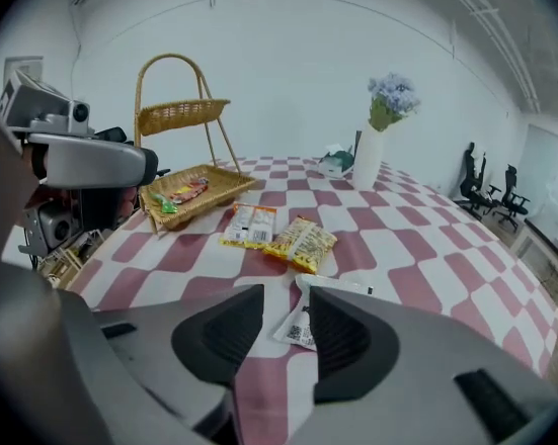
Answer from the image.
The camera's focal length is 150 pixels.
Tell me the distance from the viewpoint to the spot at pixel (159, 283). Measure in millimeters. 175 mm
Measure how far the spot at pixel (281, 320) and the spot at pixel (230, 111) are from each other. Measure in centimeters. 132.2 cm
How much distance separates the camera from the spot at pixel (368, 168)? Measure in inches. 13.9 in
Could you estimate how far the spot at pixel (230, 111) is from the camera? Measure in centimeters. 97.7 cm
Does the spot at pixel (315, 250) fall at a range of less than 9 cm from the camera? no
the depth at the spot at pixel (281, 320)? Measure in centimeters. 14.8 cm
